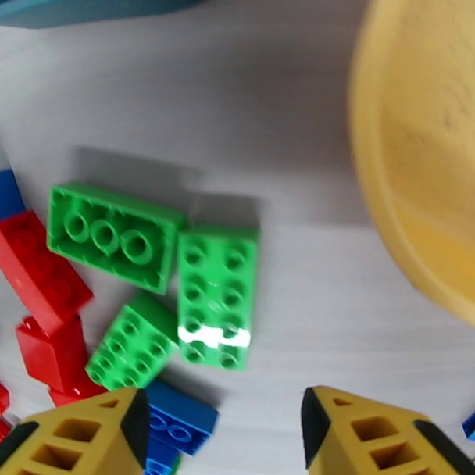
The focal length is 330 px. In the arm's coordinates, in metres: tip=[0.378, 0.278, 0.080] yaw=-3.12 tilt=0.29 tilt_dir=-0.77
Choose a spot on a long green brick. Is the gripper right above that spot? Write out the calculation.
Long green brick: pixel (219, 298)
Going straight down, the gripper lands at: (265, 307)
Offset right in the image ≈ -0.016 m
Offset up in the image ≈ 0.015 m
Image right, in the arm's axes = (cos(yaw), sin(yaw)) = (cos(-3.12), sin(-3.12)) = (-1.000, -0.022)
Image up, in the arm's axes = (-sin(yaw), cos(yaw)) = (0.022, -1.000)
Move = offset right × image right + offset up × image up = -0.016 × (-1.000, -0.022) + 0.015 × (0.022, -1.000) = (0.016, -0.015) m
Target = tip + move = (0.378, 0.278) + (0.016, -0.015) = (0.394, 0.263) m
Length of the move = √(0.016² + (-0.015)²) = 0.022 m
Lined up (within 0.02 m)? 0.022 ≥ 0.02, so no
